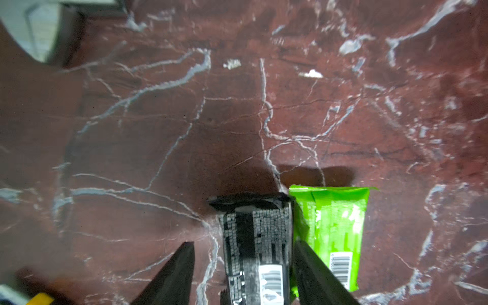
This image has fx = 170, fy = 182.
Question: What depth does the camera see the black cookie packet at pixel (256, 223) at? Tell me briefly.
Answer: Roughly 0.104 m.

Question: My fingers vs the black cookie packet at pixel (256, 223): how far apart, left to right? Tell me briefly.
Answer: Estimate: 0.008 m to the right.

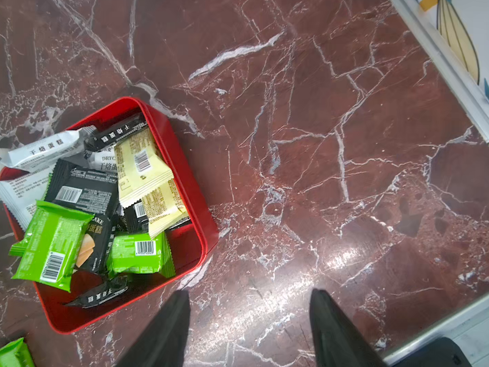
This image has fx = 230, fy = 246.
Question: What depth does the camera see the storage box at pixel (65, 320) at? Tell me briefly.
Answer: Roughly 0.249 m.

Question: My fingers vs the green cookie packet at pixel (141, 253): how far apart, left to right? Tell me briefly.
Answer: Estimate: 0.120 m to the left.

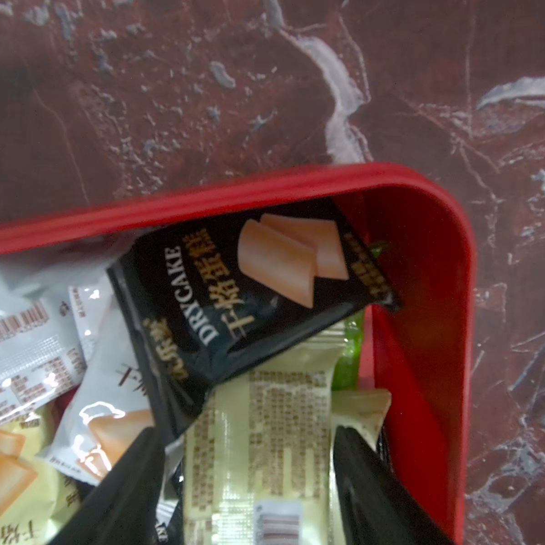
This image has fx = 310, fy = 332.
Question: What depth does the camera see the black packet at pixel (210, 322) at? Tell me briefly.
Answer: Roughly 0.078 m.

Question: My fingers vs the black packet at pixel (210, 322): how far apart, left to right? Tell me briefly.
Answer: Estimate: 0.010 m to the left.

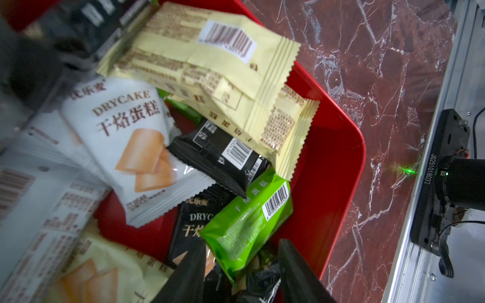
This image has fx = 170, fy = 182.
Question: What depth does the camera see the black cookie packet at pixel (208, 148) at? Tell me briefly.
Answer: Roughly 0.099 m.

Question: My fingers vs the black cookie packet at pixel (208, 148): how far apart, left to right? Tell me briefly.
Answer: Estimate: 0.020 m to the left.

